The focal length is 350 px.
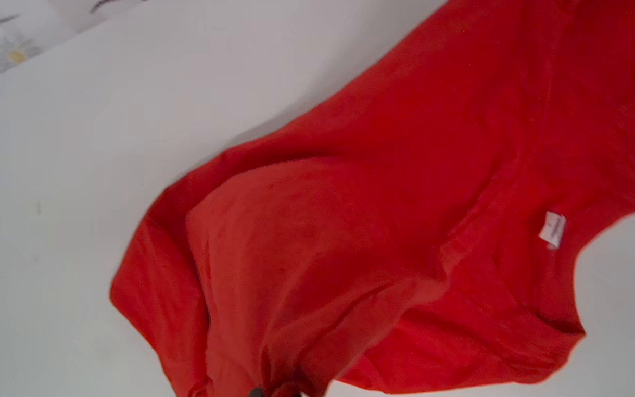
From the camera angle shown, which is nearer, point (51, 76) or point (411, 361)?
point (411, 361)

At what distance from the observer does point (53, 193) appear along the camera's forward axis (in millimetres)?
387

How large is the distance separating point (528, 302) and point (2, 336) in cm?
54.8

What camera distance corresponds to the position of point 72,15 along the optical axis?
472 millimetres

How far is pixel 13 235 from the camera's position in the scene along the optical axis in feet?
1.238

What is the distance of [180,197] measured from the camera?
35.1 cm

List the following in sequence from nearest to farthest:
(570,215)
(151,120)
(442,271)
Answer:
(442,271) < (570,215) < (151,120)

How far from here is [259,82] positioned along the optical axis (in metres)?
0.407

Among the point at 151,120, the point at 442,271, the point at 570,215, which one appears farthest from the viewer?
the point at 151,120

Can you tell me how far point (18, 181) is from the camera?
1.292 feet

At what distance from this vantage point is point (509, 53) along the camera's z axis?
0.316 m

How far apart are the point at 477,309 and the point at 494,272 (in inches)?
1.30

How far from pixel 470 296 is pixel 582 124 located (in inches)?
6.33

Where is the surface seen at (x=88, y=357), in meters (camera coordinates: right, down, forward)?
(-0.252, 0.164, 0.343)

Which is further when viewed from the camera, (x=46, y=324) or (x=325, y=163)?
(x=46, y=324)

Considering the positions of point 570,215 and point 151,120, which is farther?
point 151,120

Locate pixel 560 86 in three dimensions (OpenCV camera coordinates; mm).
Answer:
(197, -85, 327)

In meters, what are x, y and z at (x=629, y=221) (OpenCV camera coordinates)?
(0.276, 0.020, 0.360)

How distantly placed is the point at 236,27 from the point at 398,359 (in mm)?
384

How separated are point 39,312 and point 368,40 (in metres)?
0.478

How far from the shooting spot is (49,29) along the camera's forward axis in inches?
18.53

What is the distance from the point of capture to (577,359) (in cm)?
33.5

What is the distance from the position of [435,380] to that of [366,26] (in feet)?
1.140
